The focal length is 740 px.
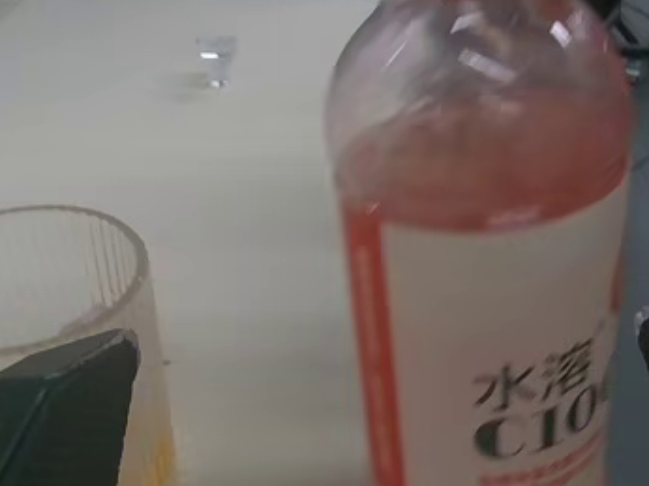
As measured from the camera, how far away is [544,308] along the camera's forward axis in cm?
15.2

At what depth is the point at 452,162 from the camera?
0.141 meters

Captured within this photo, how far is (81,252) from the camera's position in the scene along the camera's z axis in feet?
0.756

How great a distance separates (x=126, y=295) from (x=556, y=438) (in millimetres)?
111

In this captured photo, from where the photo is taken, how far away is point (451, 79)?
0.461 feet

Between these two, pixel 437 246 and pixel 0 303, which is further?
pixel 0 303

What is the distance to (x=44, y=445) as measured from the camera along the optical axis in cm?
6.9

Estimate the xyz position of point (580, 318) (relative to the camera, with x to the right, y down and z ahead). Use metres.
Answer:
(0.055, 0.016, 0.157)

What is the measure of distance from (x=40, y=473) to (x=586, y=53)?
0.119 metres

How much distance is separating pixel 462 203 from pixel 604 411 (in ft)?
0.252

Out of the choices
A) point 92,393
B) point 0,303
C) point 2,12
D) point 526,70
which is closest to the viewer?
point 92,393

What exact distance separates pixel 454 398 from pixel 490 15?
8.1 centimetres

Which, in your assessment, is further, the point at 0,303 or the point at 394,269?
the point at 0,303

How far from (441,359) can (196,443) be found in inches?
5.49

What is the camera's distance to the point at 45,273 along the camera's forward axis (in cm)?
23.0

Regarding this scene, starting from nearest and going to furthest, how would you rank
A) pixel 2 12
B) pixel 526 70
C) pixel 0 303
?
pixel 526 70 → pixel 0 303 → pixel 2 12

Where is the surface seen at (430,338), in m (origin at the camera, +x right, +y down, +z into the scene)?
(0.023, 0.021, 0.158)

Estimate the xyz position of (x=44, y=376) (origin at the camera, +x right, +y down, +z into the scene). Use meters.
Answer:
(-0.029, 0.014, 0.075)

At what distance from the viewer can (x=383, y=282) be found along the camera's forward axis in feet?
0.520

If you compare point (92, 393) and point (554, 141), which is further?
point (554, 141)

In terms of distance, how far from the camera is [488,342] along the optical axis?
155 millimetres

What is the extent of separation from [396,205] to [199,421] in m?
0.162

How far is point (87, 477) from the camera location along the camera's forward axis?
0.260 feet
